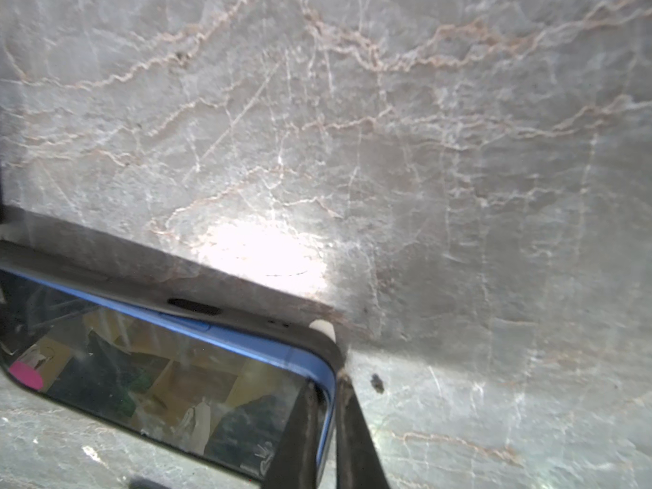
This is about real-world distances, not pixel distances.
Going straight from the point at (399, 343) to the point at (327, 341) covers 24 mm.
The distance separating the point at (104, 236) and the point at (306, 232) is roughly 78 mm.
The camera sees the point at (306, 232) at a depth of 99 mm.
